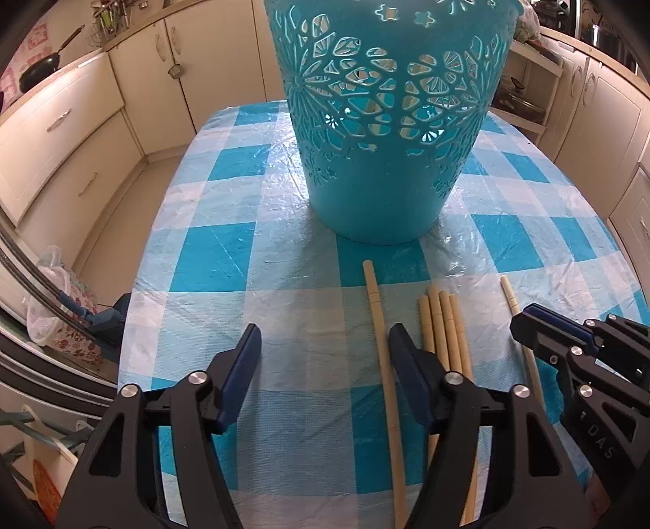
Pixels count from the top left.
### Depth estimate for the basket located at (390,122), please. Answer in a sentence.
The z-distance from the camera to the basket located at (390,122) is 8.3 cm.

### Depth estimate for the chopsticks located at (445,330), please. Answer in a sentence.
The z-distance from the camera to the chopsticks located at (445,330) is 12.1 cm.

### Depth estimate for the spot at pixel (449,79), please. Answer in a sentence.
The z-distance from the camera to the spot at pixel (449,79) is 6.4 cm.

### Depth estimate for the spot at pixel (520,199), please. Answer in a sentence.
The z-distance from the camera to the spot at pixel (520,199) is 18.2 cm.

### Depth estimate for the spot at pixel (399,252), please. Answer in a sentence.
The z-distance from the camera to the spot at pixel (399,252) is 15.3 cm.

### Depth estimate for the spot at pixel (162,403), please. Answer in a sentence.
The z-distance from the camera to the spot at pixel (162,403) is 6.2 cm.

